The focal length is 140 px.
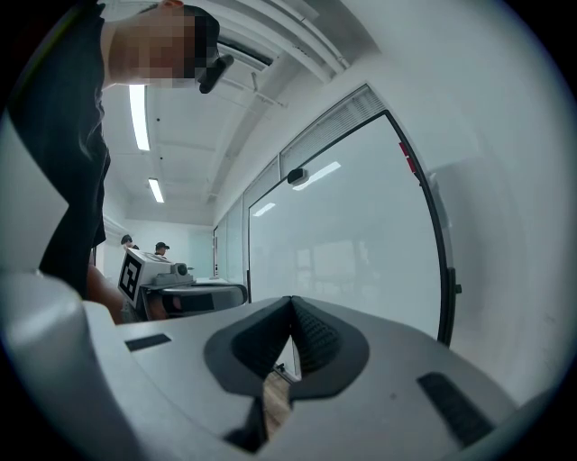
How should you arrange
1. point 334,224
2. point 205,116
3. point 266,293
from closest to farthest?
point 334,224, point 266,293, point 205,116

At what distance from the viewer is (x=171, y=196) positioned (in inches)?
136.62

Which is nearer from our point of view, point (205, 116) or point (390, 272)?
point (390, 272)

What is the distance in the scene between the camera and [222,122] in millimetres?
1785

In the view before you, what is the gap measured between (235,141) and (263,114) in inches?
30.74

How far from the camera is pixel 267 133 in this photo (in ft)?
5.355

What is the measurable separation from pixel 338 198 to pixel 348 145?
22.8 cm

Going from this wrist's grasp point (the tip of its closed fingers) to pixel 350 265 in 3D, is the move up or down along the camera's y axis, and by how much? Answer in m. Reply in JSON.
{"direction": "down", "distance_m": 0.071}

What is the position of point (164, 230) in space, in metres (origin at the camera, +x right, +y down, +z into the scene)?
(-3.796, -0.023, 3.291)

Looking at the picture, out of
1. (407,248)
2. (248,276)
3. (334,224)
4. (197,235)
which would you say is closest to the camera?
(407,248)

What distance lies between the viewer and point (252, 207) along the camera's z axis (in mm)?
1130

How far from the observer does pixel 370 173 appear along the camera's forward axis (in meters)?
0.410

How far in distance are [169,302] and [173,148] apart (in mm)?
3307

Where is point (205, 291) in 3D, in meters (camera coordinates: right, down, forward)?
(-0.095, 0.069, 0.133)

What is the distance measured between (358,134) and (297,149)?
34.50 inches

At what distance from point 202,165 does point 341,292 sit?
356.2cm

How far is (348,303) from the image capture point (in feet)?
1.445

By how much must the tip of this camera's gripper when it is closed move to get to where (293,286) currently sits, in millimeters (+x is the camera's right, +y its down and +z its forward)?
(31, 241, 574)

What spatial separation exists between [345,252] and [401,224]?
8.36 inches

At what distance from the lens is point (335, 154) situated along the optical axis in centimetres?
51.9

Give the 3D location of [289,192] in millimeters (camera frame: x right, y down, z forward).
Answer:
(6, -219, 751)

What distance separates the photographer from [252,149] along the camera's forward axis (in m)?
1.971

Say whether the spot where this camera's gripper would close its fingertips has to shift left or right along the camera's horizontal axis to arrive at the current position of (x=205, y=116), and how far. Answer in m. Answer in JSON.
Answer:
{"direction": "left", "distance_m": 1.333}

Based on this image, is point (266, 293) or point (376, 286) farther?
point (266, 293)

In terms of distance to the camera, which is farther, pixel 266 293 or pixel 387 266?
pixel 266 293

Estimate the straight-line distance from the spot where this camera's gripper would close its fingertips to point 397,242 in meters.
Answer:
0.402

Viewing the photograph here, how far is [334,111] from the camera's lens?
84.8 cm
